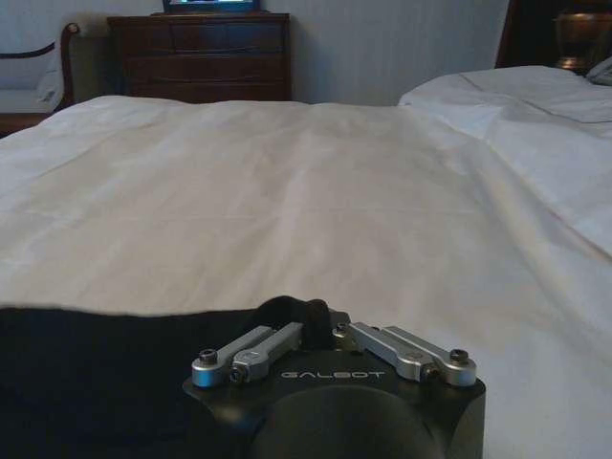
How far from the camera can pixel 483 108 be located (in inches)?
29.23

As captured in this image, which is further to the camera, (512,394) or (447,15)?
(447,15)

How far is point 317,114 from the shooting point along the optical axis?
3.363 feet

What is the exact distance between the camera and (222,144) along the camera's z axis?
0.72 m

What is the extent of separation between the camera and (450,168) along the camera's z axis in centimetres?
59.8

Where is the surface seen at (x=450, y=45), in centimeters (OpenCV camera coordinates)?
(112.8, -140.7, 281.0)

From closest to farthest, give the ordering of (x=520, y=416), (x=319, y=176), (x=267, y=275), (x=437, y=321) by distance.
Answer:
(x=520, y=416) → (x=437, y=321) → (x=267, y=275) → (x=319, y=176)

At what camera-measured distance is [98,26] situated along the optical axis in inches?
90.93

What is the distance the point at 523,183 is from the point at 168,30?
2.49 metres

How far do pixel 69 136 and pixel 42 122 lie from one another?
0.24 meters

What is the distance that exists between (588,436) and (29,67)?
3700mm

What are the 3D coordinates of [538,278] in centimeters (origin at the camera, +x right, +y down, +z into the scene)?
(23.2, 4.6, 36.3)

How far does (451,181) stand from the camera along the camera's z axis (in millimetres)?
544

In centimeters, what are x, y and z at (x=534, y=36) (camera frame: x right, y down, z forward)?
(161.6, -135.3, 258.0)

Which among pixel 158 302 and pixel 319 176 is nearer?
pixel 158 302

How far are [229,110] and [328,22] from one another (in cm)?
220.7

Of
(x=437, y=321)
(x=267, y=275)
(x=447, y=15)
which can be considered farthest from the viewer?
(x=447, y=15)

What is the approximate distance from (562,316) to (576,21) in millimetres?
1871

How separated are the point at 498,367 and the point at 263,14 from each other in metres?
2.55

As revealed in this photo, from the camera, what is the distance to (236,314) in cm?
29.6

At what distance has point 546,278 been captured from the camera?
0.37 m

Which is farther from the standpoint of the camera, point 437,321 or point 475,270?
point 475,270

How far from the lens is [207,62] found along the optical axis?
2.46 metres
